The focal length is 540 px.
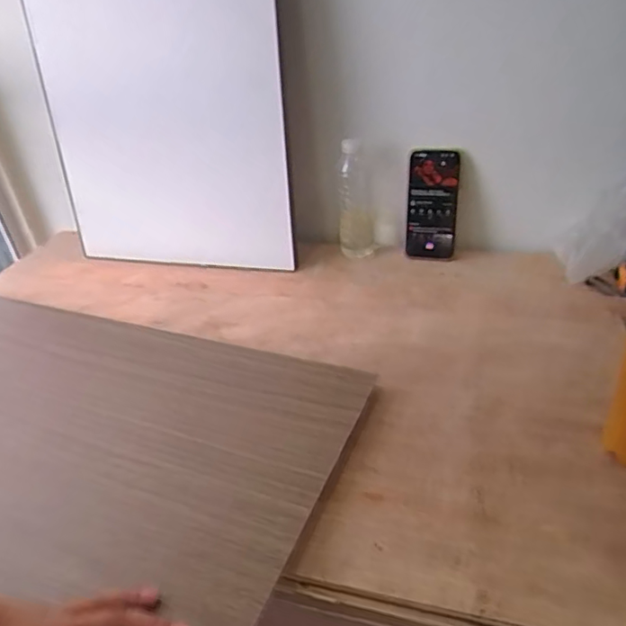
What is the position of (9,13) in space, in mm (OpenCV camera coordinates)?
(-496, -489, 880)

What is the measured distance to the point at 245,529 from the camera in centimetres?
45.5

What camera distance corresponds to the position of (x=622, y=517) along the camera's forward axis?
44.2 cm

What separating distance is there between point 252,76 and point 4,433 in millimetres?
575

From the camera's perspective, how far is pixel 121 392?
0.618m

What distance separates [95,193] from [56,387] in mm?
535

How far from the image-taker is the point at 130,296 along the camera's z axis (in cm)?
83.5

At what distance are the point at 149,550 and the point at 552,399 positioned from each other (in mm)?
416

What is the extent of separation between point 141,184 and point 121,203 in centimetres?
6.3

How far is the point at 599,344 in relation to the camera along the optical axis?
2.011 feet

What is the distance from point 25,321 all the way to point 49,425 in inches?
9.44

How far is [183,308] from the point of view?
792mm

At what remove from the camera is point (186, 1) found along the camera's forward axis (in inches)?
31.17

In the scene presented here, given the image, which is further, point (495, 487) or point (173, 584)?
point (495, 487)

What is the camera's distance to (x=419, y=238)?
83.1 centimetres

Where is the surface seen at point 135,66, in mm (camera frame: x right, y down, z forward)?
(-297, -413, 901)

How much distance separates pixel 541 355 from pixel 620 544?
241mm

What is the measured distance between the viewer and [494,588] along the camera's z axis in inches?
16.05

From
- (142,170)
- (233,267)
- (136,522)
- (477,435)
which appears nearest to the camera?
(136,522)

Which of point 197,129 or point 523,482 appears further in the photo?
point 197,129

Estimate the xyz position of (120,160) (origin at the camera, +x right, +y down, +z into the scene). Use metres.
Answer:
(-0.361, -0.285, 1.007)

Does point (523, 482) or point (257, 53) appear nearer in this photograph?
point (523, 482)

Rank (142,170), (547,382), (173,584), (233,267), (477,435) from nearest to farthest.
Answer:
(173,584) → (477,435) → (547,382) → (233,267) → (142,170)
